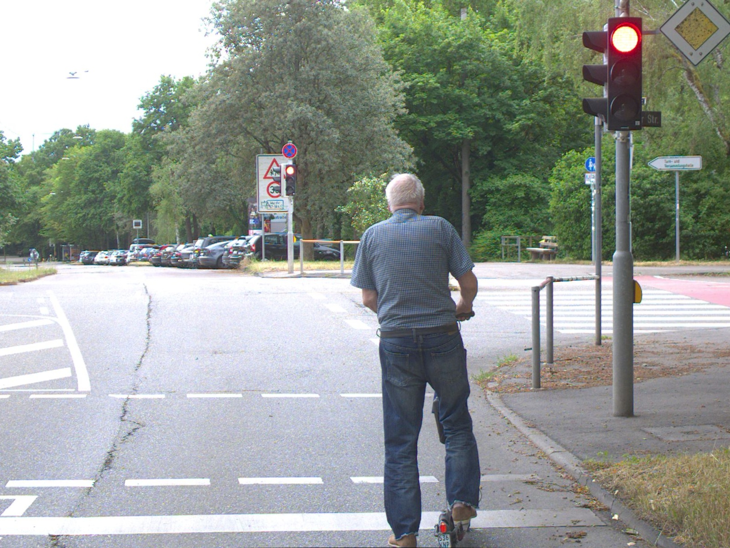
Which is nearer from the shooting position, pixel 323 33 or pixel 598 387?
pixel 598 387

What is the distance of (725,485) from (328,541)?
2.02 metres

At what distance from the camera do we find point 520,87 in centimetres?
6186

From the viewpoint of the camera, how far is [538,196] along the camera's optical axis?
60.8 metres

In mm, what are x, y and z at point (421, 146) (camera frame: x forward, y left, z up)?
(52911, -1916, 4283)

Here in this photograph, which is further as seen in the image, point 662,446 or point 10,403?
point 10,403

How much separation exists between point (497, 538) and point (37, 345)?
12.6 metres

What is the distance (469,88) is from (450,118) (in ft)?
4.38

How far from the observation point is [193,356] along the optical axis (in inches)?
707

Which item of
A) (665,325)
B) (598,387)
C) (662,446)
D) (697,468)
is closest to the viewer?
(697,468)

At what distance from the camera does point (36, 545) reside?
771 centimetres

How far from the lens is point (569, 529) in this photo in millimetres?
8227

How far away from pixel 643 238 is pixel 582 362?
22.3m

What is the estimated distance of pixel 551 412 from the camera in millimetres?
13205

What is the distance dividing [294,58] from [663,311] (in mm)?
27565

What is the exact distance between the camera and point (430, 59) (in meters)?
61.5

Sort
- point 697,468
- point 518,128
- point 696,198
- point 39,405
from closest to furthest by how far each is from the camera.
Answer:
point 697,468, point 39,405, point 696,198, point 518,128

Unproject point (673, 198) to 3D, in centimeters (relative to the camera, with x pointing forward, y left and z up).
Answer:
(4321, -853, 207)

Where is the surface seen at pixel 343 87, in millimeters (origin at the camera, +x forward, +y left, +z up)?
(51019, 715, 6034)

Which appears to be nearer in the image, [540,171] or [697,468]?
[697,468]

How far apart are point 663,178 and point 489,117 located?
17944 mm

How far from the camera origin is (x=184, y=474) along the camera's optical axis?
999 centimetres

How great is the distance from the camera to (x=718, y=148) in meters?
44.0
